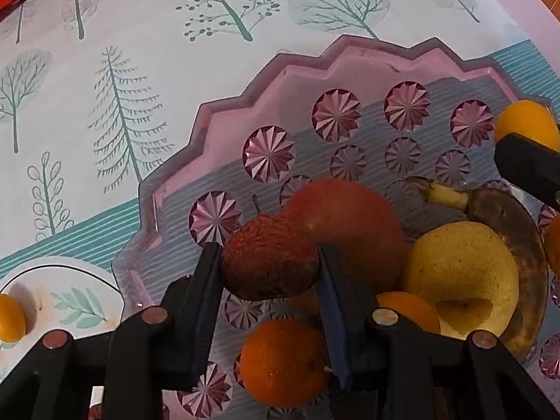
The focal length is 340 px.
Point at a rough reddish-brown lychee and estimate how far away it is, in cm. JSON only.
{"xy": [269, 260], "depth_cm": 10.2}
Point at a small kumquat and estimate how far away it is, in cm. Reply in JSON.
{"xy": [6, 318], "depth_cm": 16.6}
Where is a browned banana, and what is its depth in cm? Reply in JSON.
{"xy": [523, 235], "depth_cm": 14.1}
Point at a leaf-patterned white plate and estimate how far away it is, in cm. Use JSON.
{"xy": [69, 290], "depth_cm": 19.4}
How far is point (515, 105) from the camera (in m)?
0.110
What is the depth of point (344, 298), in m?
0.086
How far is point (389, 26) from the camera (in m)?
0.253
